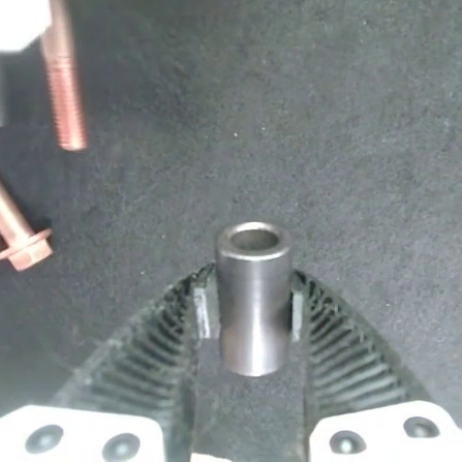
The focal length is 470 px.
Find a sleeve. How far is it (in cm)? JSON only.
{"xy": [253, 275], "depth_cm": 11.2}
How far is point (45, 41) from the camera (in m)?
0.16
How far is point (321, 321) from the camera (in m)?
0.11
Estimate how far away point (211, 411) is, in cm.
21.6
